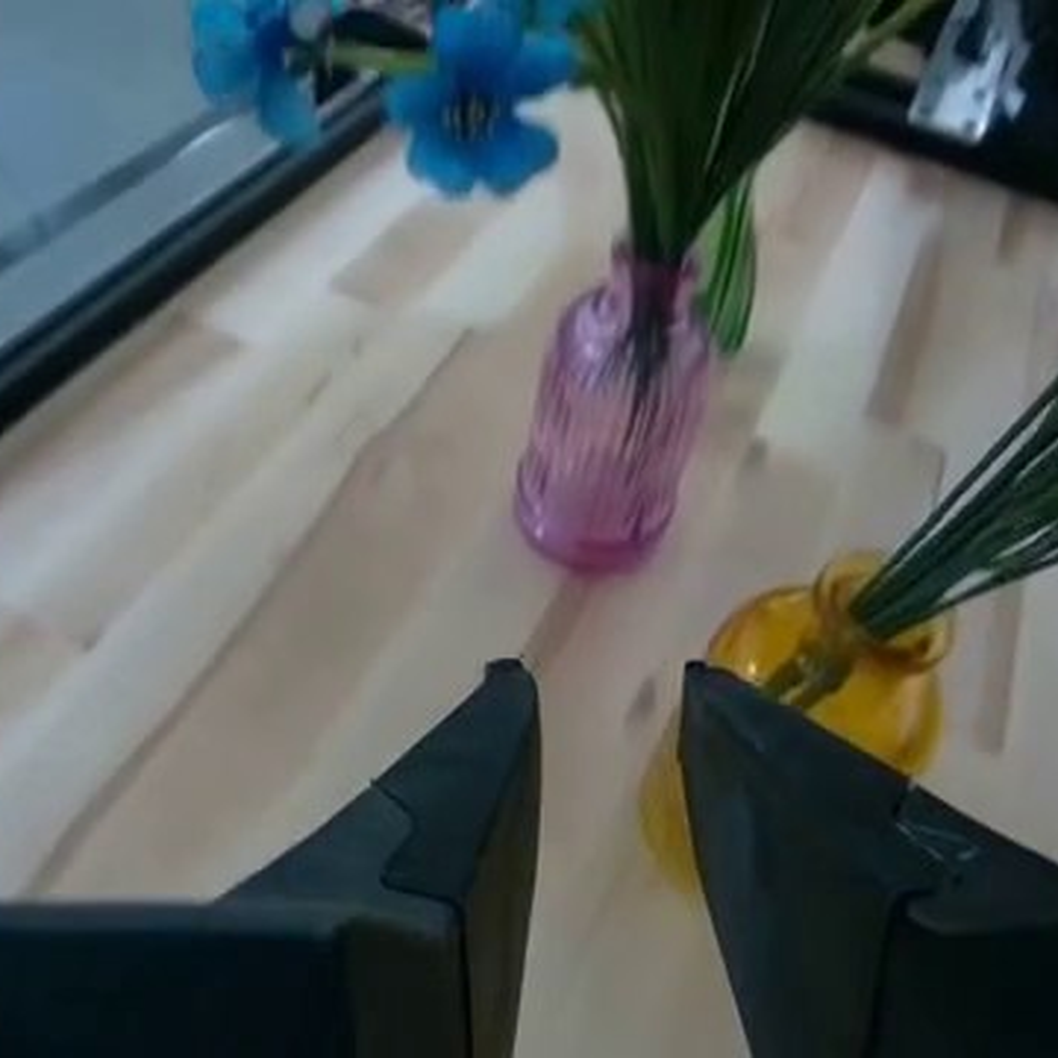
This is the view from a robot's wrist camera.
If the yellow vase at pixel (877, 703) is towed to the right on screen, is it being pulled toward the purple vase at pixel (615, 412)? Return JSON. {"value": "no"}
For a viewer looking at a mirror reflection of this photo, which item sits on the left-hand side, the purple vase at pixel (615, 412) or the yellow vase at pixel (877, 703)? Return JSON. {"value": "the yellow vase"}
